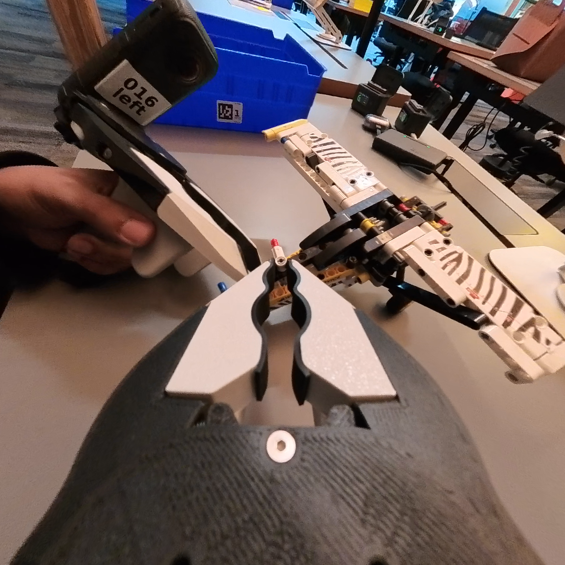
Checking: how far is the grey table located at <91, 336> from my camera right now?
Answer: It's 0.173m away.
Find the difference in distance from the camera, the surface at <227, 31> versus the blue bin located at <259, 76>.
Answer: Just about 0.096m.
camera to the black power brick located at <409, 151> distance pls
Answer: Its depth is about 0.437m.
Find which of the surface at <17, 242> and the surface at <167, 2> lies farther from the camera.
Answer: It would be the surface at <17, 242>.
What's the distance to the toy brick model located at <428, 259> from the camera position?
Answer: 0.155m.
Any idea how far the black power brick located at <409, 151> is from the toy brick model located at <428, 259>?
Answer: About 0.388m apart.
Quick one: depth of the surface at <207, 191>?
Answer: About 0.298m from the camera.
